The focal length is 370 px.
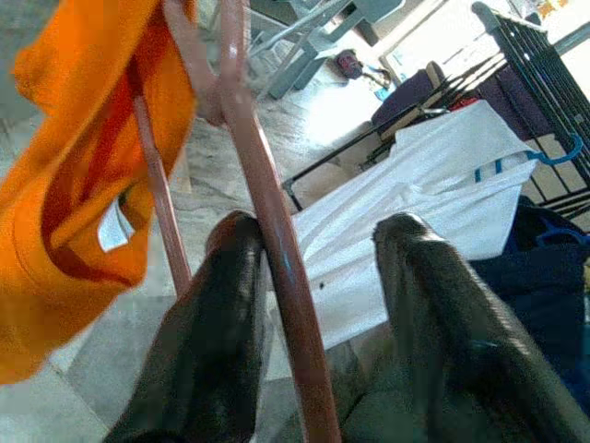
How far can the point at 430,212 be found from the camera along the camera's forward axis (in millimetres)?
776

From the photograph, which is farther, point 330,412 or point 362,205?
point 362,205

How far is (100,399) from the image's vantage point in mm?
759

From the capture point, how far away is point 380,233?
0.317ft

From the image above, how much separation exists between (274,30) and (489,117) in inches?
26.88

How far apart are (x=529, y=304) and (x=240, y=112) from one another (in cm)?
72.0

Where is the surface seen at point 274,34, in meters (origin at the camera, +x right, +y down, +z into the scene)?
(-0.066, -0.559, 1.144)

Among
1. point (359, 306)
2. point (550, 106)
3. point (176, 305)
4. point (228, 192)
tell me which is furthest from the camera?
point (228, 192)

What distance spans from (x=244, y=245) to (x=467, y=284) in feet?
0.147

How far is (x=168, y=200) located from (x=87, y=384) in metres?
0.768

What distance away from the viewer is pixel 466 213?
2.411 ft

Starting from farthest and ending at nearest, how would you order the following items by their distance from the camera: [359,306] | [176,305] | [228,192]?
[228,192]
[359,306]
[176,305]

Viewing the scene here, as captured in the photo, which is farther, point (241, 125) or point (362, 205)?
point (362, 205)

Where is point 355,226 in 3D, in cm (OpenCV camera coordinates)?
(14.5, 2.4, 90.6)

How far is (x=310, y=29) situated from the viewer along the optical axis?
1.208 m

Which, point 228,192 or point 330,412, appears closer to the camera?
point 330,412

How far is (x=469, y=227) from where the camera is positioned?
2.367 feet

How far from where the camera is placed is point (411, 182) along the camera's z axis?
2.830 ft

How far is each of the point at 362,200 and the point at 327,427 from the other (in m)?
0.868

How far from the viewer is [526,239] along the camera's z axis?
72.2 centimetres

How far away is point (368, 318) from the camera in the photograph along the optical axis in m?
0.803

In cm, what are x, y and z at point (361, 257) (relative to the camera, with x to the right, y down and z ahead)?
(14.9, 9.0, 83.8)

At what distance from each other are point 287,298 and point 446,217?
2.415ft
